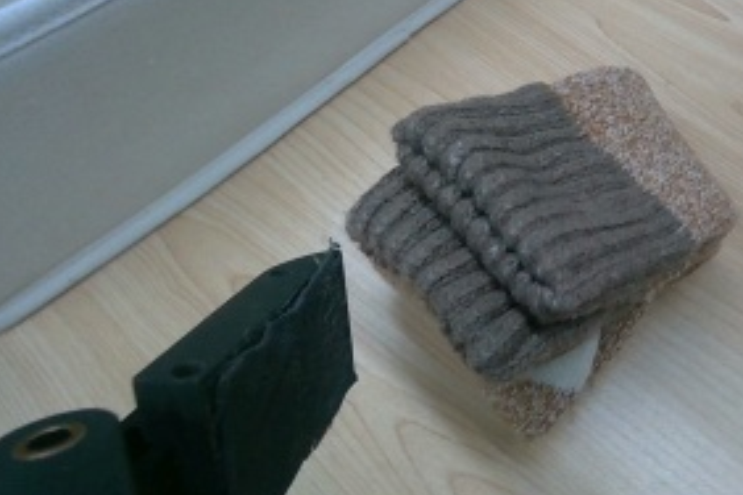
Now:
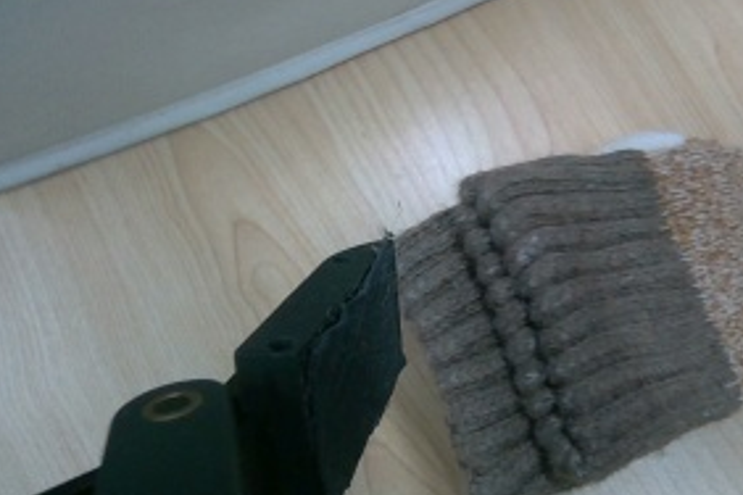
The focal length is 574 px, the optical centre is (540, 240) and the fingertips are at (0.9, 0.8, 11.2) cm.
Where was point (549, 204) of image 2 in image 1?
[467, 121]
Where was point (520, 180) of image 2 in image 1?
[437, 110]
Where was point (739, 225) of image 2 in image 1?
[646, 117]
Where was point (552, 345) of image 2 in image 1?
[500, 216]
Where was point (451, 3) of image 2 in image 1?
[367, 58]
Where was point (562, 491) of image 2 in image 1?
[556, 343]
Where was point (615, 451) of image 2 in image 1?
[581, 279]
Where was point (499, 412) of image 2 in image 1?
[477, 290]
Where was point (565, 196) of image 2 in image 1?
[481, 118]
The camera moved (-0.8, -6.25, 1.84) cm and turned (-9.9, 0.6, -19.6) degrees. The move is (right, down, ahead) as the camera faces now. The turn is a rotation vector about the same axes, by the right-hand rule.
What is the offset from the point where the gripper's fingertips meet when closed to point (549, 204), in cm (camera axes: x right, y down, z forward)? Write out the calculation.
In image 1: (467, 121)
Lens distortion: small
Corrected for the turn = (467, 121) rotated by (9.9, -0.6, 19.6) degrees = (521, -6)
Parallax in y = -6 − 204 = -210 px
Pixels from centre = -6 − 240 = -246 px
Depth = (focal length × move down − pixels from centre × move ahead) / parallax = (574 × (-6.25) − (-246) × 1.84) / (-210) = (-3587.5 − (-452.64)) / (-210) = -3134.86 / (-210) = 14.9 cm
Right of the camera = (x − centre x) × depth / focal length = (549 − 540) × 14.9 / 574 = 0.2 cm
Down from the camera = (y − centre y) × depth / focal length = (204 − 240) × 14.9 / 574 = -0.9 cm
From the fingertips = (right, down, depth) − fingertips = (0.2, -0.9, 14.9) − (0.9, 0.8, 11.2) = (-0.7, -1.7, 3.7) cm
Between the fingers? no
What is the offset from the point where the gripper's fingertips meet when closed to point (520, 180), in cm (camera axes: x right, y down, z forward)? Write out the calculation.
In image 1: (437, 110)
Lens distortion: small
Corrected for the turn = (437, 110) rotated by (9.9, -0.6, 19.6) degrees = (495, -29)
Parallax in y = -29 − 180 = -209 px
Pixels from centre = -29 − 240 = -269 px
Depth = (focal length × move down − pixels from centre × move ahead) / parallax = (574 × (-6.25) − (-269) × 1.84) / (-209) = (-3587.5 − (-494.96)) / (-209) = -3092.54 / (-209) = 14.8 cm
Right of the camera = (x − centre x) × depth / focal length = (520 − 540) × 14.8 / 574 = -0.5 cm
Down from the camera = (y − centre y) × depth / focal length = (180 − 240) × 14.8 / 574 = -1.5 cm
From the fingertips = (right, down, depth) − fingertips = (-0.5, -1.5, 14.8) − (0.9, 0.8, 11.2) = (-1.4, -2.3, 3.6) cm
Between the fingers? no
